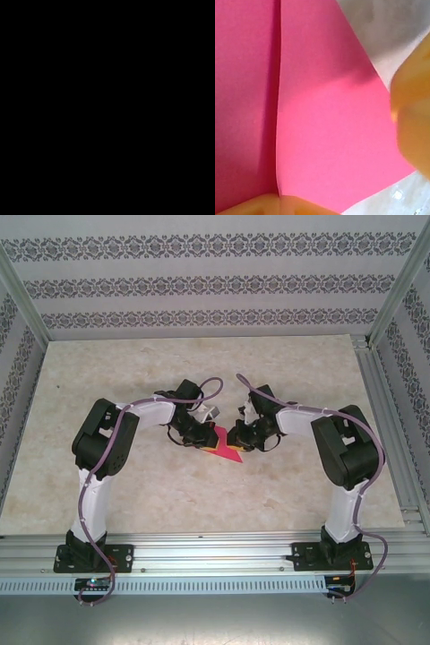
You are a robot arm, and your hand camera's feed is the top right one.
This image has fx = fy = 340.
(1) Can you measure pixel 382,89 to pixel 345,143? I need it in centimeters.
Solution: 2 cm.
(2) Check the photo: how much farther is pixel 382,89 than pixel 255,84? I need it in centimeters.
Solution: 4 cm.
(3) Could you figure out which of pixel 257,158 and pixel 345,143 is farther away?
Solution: Pixel 345,143.
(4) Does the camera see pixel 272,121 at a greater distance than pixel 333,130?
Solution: No.
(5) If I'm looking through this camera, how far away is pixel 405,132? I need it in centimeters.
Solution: 8 cm.
